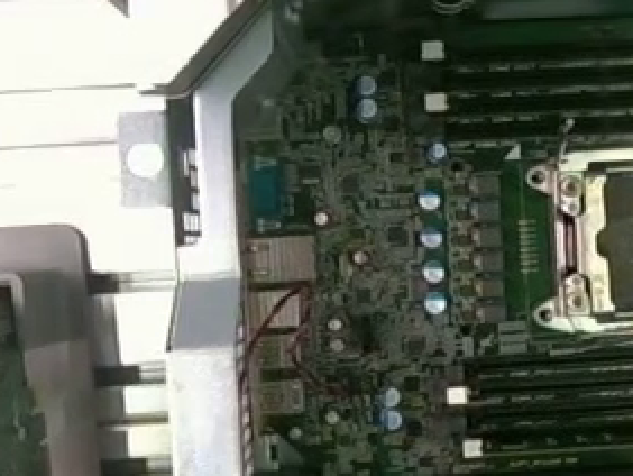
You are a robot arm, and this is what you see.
* **est. distance point [542, 28] to point [272, 187] (cm):** 12.5
* **est. distance point [77, 308] to point [10, 171] (cm):** 6.5
* **est. distance point [90, 142] to point [371, 301] (cm):** 13.8
